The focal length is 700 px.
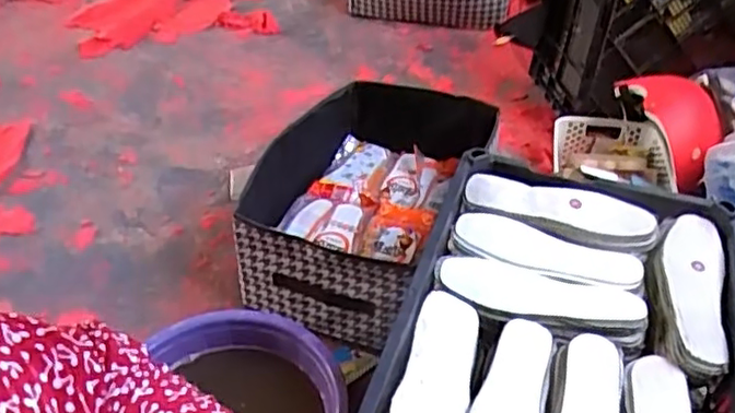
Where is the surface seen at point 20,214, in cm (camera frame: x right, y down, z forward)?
(-65.9, 1.6, 132.0)

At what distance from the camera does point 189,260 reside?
1.176 metres

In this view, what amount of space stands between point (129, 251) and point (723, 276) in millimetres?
915

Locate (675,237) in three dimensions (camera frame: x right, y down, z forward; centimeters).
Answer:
(36.9, 3.7, 83.4)

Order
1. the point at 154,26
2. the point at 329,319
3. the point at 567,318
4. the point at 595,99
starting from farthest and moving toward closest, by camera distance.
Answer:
the point at 154,26, the point at 595,99, the point at 329,319, the point at 567,318

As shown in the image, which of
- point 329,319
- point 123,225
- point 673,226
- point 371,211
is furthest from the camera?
point 123,225

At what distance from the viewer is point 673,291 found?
2.541ft

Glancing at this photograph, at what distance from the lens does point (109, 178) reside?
1.373 meters

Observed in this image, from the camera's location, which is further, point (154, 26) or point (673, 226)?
point (154, 26)

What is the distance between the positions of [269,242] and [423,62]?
831mm

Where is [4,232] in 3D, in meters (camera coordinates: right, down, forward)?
(-0.675, 0.048, 1.295)

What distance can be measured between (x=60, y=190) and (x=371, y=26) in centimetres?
88.7

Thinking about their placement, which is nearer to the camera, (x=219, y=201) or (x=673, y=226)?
(x=673, y=226)

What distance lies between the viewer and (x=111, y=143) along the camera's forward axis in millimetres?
1494

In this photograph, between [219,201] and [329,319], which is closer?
[329,319]

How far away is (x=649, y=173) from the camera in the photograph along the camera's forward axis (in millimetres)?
1235

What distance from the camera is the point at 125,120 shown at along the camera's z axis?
1505 mm

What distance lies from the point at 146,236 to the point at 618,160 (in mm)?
841

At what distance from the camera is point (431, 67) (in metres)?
1.635

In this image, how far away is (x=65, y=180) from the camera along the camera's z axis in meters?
1.393

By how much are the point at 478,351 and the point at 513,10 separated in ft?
4.209

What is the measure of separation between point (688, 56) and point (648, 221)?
656 mm

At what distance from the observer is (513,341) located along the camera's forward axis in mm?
743
